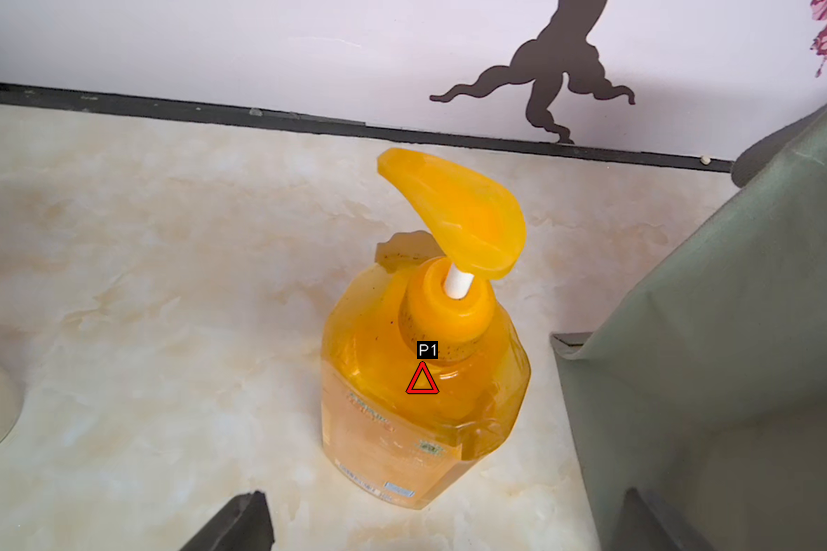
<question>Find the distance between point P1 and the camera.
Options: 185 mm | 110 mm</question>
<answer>185 mm</answer>
